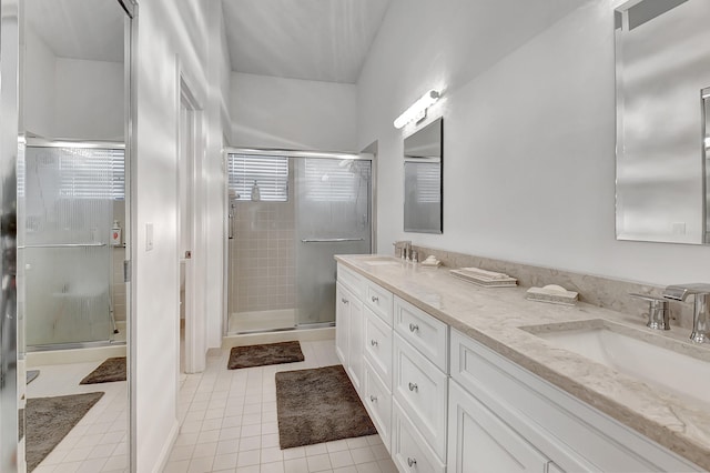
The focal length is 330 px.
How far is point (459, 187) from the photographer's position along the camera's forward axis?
75.6 inches

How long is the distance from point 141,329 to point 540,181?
1.69 meters

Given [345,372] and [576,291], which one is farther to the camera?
[345,372]

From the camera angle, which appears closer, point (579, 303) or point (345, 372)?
point (579, 303)

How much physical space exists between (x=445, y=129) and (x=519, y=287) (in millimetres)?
1108

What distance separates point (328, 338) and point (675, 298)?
3.01 metres

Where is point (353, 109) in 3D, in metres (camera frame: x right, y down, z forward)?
(-0.02, -1.59, 4.13)

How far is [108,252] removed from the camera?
3.53 ft

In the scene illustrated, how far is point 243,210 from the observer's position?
3727mm

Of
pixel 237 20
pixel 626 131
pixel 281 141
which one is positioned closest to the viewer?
pixel 626 131

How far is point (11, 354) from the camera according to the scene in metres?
0.65

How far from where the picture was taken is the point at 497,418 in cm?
79

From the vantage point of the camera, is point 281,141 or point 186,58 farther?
point 281,141

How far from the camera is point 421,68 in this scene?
237 cm

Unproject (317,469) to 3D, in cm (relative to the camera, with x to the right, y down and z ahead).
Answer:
(-18, 113, 160)

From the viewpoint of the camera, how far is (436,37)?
6.99 feet

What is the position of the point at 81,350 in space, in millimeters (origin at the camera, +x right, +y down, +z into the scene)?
(-773, 322, 931)

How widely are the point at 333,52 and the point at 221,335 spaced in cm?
304

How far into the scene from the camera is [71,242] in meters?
0.87

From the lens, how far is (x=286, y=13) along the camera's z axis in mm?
2844

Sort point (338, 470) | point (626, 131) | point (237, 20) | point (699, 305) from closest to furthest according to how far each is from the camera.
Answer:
1. point (699, 305)
2. point (626, 131)
3. point (338, 470)
4. point (237, 20)

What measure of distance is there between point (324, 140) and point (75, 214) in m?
3.40

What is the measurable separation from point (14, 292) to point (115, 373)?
24.0 inches
